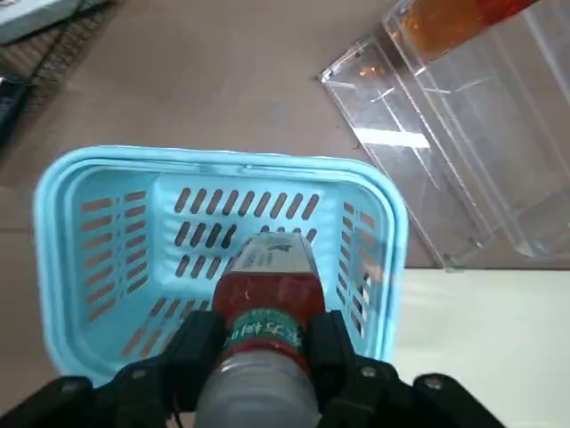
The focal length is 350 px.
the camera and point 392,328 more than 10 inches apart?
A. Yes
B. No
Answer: A
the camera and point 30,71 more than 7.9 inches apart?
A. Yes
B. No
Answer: A
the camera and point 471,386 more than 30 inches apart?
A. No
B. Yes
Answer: A
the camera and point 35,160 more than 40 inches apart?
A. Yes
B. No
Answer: B
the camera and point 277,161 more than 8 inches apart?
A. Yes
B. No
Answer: A
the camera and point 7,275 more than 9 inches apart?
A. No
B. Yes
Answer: B
